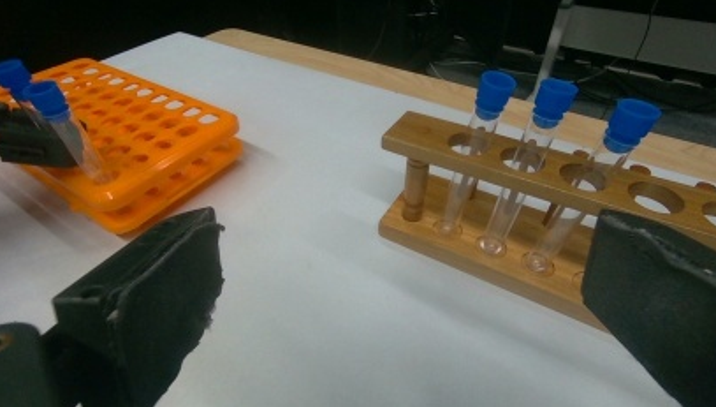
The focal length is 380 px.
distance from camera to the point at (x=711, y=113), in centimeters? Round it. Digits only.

152

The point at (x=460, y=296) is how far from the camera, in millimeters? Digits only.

237

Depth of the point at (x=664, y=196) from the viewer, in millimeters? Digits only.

180

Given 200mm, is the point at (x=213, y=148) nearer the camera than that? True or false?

false

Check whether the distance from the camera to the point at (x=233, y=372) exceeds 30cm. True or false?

false

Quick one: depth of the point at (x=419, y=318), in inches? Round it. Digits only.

9

